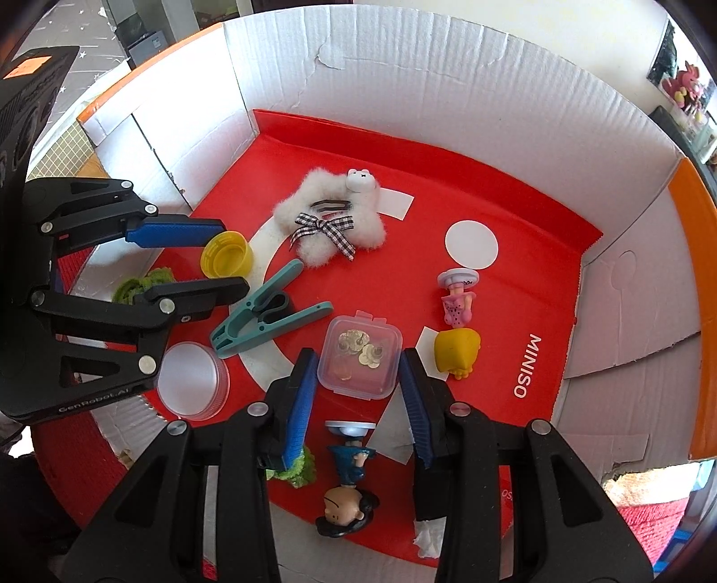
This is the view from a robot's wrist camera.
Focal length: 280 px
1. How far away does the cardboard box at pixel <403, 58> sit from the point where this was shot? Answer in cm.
~10cm
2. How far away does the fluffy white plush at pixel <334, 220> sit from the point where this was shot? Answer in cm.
~14cm
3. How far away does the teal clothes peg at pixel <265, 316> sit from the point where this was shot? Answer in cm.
~12cm
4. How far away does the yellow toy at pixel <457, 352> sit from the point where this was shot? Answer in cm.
~11cm
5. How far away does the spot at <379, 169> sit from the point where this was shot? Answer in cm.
~17cm
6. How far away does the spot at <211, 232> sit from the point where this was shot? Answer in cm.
~14cm
